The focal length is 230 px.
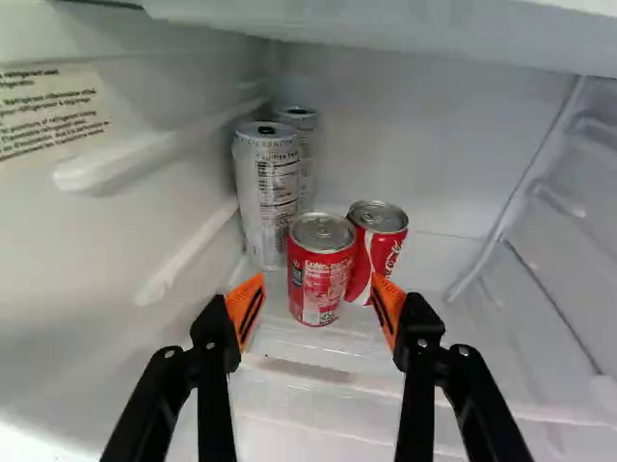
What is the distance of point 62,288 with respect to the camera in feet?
0.348

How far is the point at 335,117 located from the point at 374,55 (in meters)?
0.081

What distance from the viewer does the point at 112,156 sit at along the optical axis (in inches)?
4.69

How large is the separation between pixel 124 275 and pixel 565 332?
0.414 m

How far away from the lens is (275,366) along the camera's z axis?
0.645 ft

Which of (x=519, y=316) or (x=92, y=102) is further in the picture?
(x=519, y=316)

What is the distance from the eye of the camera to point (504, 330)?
33.2 centimetres

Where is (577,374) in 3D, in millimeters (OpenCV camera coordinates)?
(264, 137, 222)

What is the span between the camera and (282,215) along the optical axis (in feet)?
0.785

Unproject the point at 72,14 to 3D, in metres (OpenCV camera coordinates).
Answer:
(-0.102, -0.094, 0.087)

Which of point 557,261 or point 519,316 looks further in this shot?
point 519,316

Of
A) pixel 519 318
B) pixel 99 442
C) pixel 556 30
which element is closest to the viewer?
pixel 556 30

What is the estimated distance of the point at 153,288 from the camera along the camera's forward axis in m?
0.162

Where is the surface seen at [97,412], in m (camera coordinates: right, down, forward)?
(-0.133, 0.104, 0.134)

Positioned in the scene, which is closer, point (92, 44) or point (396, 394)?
point (92, 44)

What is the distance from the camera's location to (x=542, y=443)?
24.7 centimetres

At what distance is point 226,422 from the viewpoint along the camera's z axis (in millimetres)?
86

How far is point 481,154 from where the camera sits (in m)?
0.311

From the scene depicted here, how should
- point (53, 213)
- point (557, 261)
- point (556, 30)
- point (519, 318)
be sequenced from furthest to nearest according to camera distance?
point (519, 318)
point (557, 261)
point (53, 213)
point (556, 30)

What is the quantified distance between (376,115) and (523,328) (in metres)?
0.346

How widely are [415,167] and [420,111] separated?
7.4 cm

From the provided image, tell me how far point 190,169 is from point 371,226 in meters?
0.155

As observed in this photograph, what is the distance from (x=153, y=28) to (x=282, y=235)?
0.181 m
